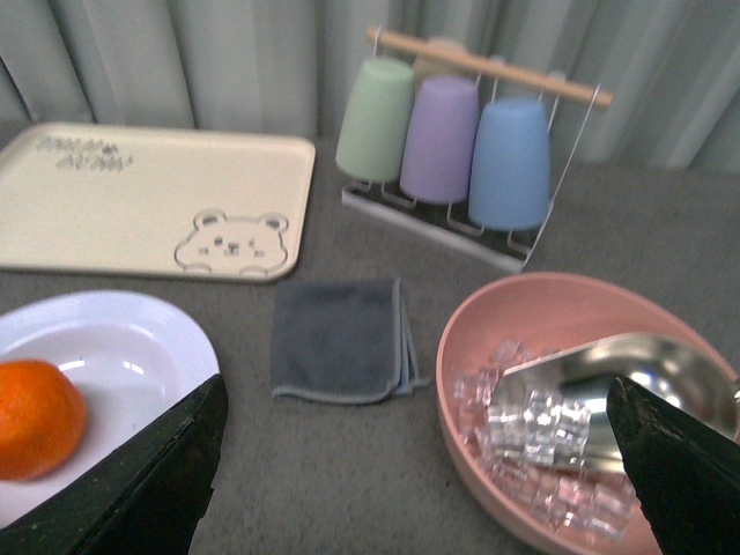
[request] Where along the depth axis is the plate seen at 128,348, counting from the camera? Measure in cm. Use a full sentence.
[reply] The camera is separated from the plate seen at 128,348 by 38.5 centimeters.
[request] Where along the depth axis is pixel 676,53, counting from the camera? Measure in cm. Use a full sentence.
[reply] The camera is separated from pixel 676,53 by 61.0 centimeters.
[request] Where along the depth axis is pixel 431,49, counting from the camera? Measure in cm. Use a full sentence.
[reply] The camera is separated from pixel 431,49 by 45.9 centimeters.
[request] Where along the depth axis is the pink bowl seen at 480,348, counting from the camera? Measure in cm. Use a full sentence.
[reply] The camera is separated from the pink bowl seen at 480,348 by 36.4 centimeters.
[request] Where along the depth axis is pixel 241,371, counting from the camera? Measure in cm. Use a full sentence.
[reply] The camera is separated from pixel 241,371 by 39.0 centimeters.
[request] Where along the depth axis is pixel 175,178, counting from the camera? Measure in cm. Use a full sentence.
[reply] The camera is separated from pixel 175,178 by 57.7 centimeters.
